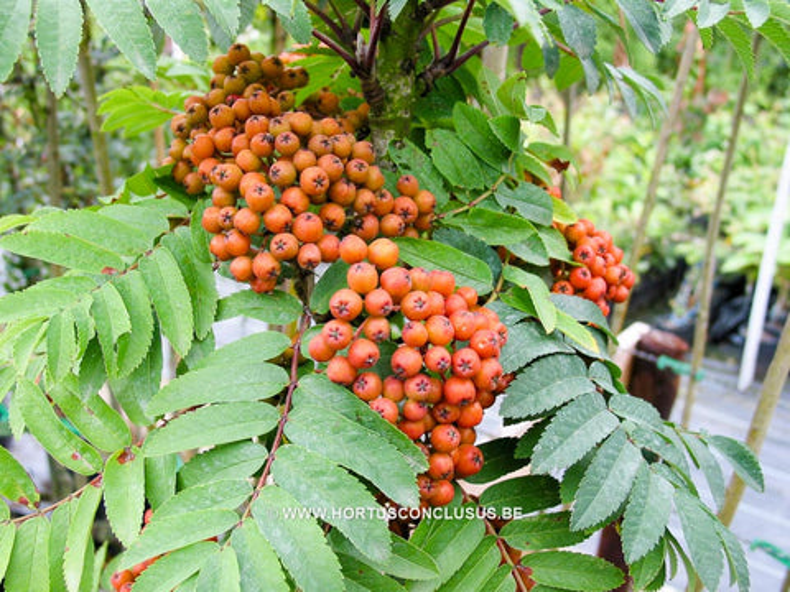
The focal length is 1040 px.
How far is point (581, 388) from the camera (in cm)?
43.2
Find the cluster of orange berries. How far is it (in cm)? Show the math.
Pixel: (420, 357)
Endpoints: (351, 235), (476, 472)
Size in pixels = sqrt((476 - 351)^2 + (472 - 235)^2) = 268 px
True size: about 10.4 cm
Depth = focal length * true size / size in pixels = 1040 * 10.4 / 268 = 40.4 cm
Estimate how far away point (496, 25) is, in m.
0.398
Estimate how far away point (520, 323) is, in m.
0.451
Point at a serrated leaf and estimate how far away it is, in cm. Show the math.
Pixel: (219, 387)
Endpoints: (148, 403), (287, 374)
Size in pixels = sqrt((287 - 148)^2 + (403 - 374)^2) = 142 px
True size: about 5.5 cm
Depth = focal length * true size / size in pixels = 1040 * 5.5 / 142 = 40.3 cm
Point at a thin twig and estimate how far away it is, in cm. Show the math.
Pixel: (285, 411)
Endpoints: (242, 520), (308, 313)
Size in pixels = sqrt((308 - 242)^2 + (520 - 313)^2) = 217 px
True size: about 8.8 cm
Depth = focal length * true size / size in pixels = 1040 * 8.8 / 217 = 42.2 cm
